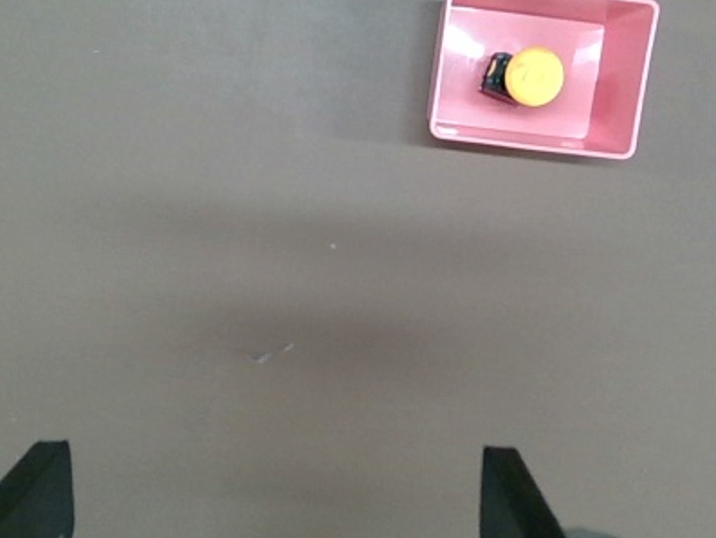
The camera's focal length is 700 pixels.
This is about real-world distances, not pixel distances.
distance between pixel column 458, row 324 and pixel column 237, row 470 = 0.222 m.
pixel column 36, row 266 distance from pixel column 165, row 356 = 0.125 m.
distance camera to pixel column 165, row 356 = 0.570 m.
